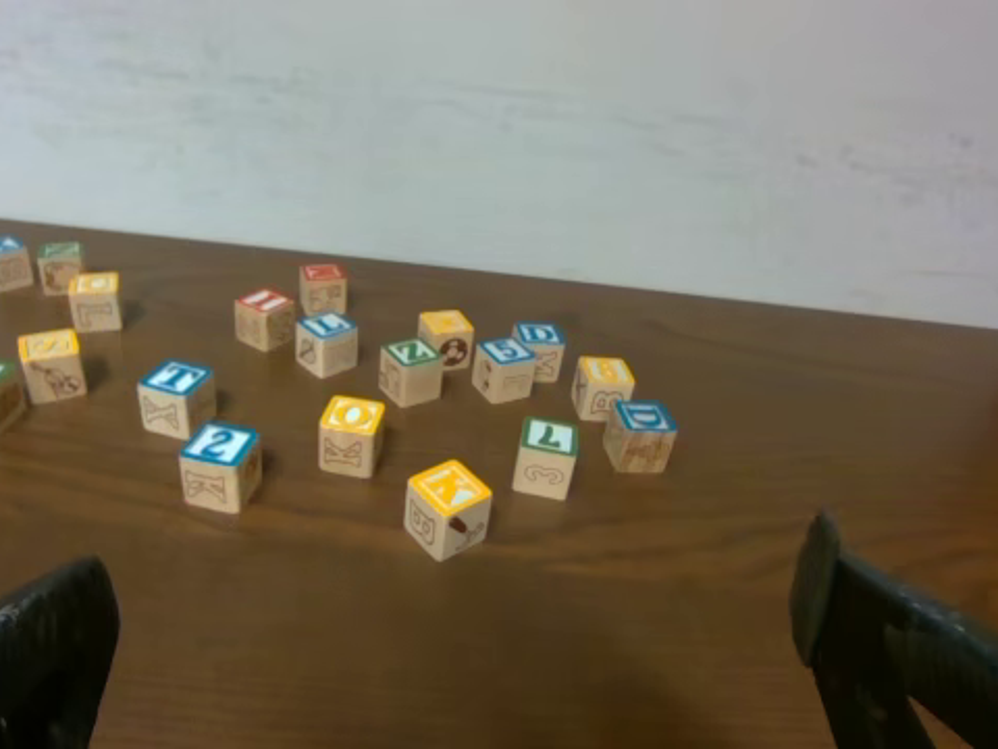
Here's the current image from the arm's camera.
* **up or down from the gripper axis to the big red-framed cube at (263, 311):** down
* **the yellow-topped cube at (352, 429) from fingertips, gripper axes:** left: 5 centimeters; down: 10 centimeters; forward: 23 centimeters
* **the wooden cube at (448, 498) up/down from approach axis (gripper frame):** down: 11 centimeters
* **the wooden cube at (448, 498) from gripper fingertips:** 22 centimeters
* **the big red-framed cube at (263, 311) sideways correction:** left: 13 centimeters
